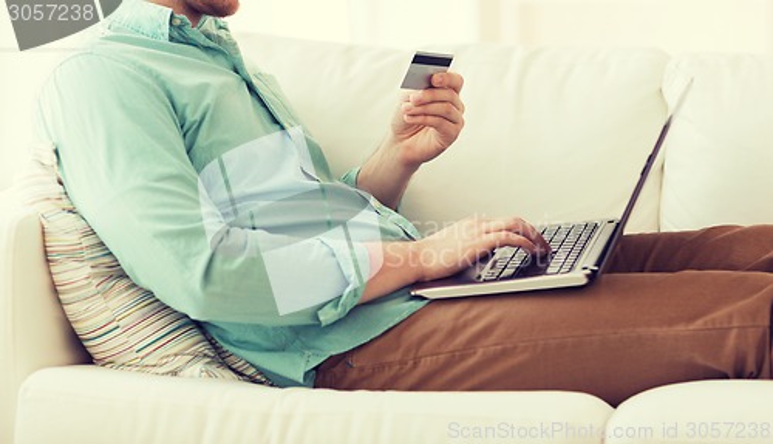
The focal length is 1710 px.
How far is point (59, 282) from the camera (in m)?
2.278
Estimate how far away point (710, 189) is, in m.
2.729
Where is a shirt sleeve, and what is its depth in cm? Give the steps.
Position in the image: (169, 208)
Opposite edges: (45, 90), (330, 322)
Size in the image = sqrt((330 - 45)^2 + (322 - 90)^2) = 367 px
Actual size ≈ 47.5 cm
Depth = focal length * actual size / size in the image = 1710 * 47.5 / 367 = 221.3 cm
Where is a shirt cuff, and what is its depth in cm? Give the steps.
Position in the image: (353, 276)
Opposite edges: (333, 322), (356, 243)
Size in the image = sqrt((356 - 333)^2 + (322 - 243)^2) = 82 px
Actual size ≈ 10.8 cm
Depth = focal length * actual size / size in the image = 1710 * 10.8 / 82 = 225.2 cm
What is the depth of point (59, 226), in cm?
226.4
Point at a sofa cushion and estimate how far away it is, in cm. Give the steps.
Position in the image: (507, 130)
Opposite edges: (245, 53), (650, 149)
Size in the image = sqrt((650 - 245)^2 + (149 - 53)^2) = 416 px
Actual size ≈ 68.4 cm
Depth = focal length * actual size / size in the image = 1710 * 68.4 / 416 = 281.2 cm
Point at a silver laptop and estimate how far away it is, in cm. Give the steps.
Position in the image: (560, 263)
Opposite edges: (415, 294), (690, 84)
Size in the image = sqrt((690 - 415)^2 + (294 - 84)^2) = 346 px
Actual size ≈ 46.2 cm
Depth = focal length * actual size / size in the image = 1710 * 46.2 / 346 = 228.3 cm
